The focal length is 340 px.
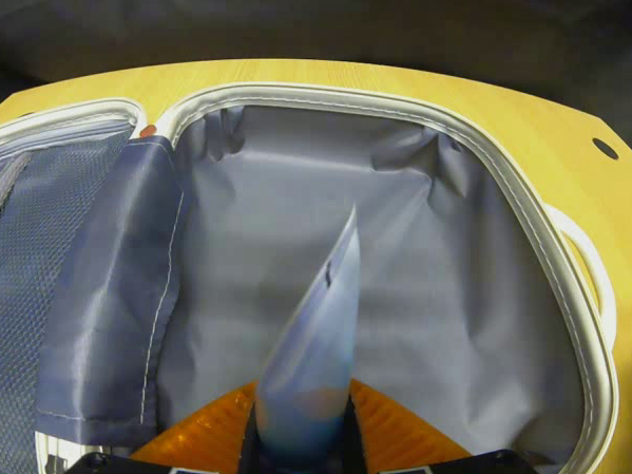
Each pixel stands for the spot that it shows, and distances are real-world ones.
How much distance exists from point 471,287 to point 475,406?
0.258 ft

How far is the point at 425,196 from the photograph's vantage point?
22.2 cm

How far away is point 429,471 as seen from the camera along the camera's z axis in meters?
0.061

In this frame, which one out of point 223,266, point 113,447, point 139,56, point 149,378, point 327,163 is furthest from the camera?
point 139,56

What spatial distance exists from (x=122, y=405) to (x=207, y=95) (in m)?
0.188

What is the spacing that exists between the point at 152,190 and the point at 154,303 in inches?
2.26

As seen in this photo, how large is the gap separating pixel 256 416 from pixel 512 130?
16.30 inches

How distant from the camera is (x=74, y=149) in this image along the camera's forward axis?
186 millimetres

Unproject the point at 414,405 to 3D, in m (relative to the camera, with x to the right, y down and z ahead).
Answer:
(0.051, 0.098, 0.146)

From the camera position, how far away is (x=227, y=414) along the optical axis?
10.6 centimetres

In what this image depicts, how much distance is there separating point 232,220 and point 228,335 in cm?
7.7

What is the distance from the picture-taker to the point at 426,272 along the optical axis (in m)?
0.191

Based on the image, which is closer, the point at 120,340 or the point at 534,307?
the point at 120,340

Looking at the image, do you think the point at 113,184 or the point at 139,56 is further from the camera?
the point at 139,56

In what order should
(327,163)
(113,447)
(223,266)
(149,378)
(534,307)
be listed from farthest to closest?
1. (327,163)
2. (223,266)
3. (534,307)
4. (149,378)
5. (113,447)

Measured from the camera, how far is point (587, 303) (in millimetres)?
114

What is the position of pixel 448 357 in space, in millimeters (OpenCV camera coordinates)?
(73, 74, 162)

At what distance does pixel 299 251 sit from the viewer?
7.45 inches

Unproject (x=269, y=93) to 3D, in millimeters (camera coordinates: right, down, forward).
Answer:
(-28, -101, 188)

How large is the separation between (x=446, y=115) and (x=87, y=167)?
23.9 centimetres

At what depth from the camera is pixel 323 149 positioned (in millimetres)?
219

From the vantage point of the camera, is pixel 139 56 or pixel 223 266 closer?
pixel 223 266

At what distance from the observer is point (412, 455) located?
0.250 feet
